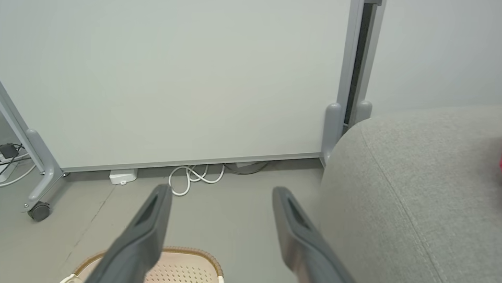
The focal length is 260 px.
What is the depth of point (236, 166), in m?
0.919
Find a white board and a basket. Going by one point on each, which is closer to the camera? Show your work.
White board: pixel (154, 77), depth: about 69.0 cm
Basket: pixel (184, 282), depth: about 54.5 cm
Compare the depths: 54.5 < 69.0
Closer to the camera: basket
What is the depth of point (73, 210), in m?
0.853
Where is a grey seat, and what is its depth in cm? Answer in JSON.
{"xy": [456, 273], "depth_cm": 20.9}
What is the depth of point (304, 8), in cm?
56.5
